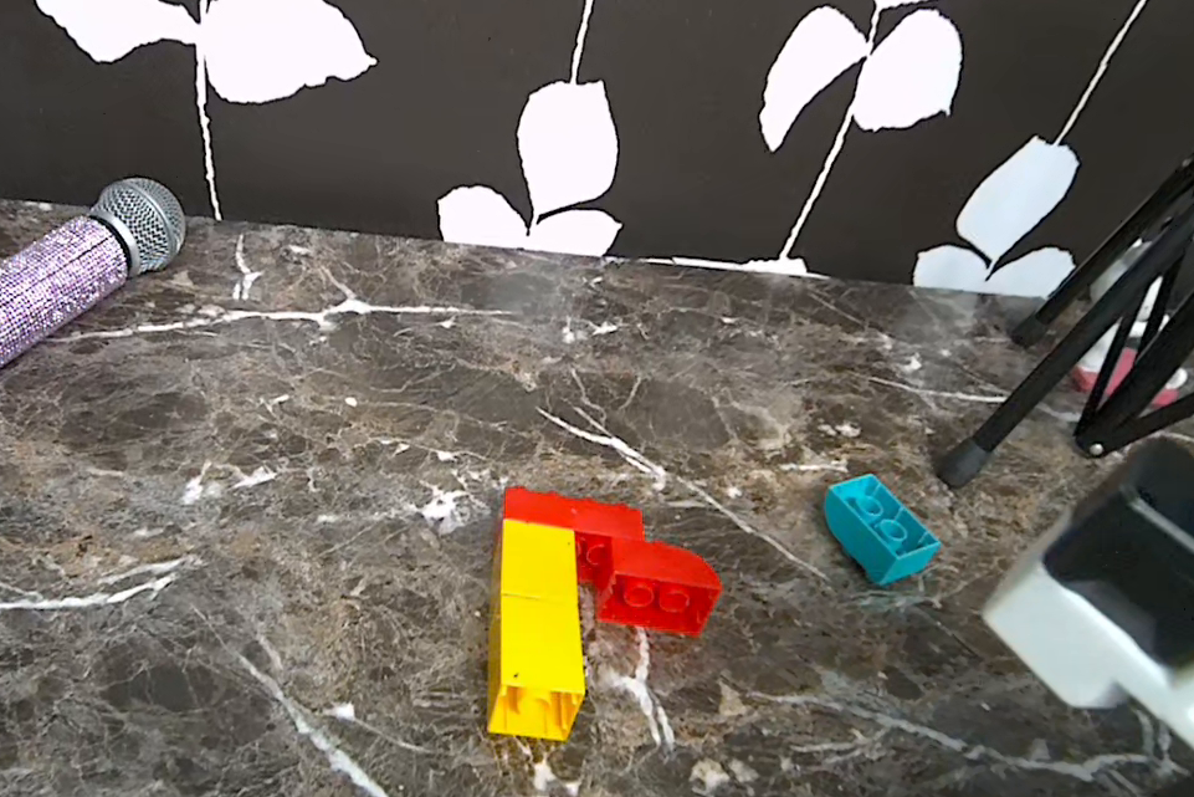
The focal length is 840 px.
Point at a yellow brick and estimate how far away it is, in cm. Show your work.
Location: (538, 631)
Endpoints: (489, 665), (584, 668)
Span in the image = sqrt((584 - 489)^2 + (668 - 665)^2) = 95 px
True span ≈ 3.5 cm
Depth = focal length * true span / span in the image = 840 * 3.5 / 95 = 30.9 cm
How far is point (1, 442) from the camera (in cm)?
38.8
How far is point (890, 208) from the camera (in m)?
0.65
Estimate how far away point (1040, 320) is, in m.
0.60
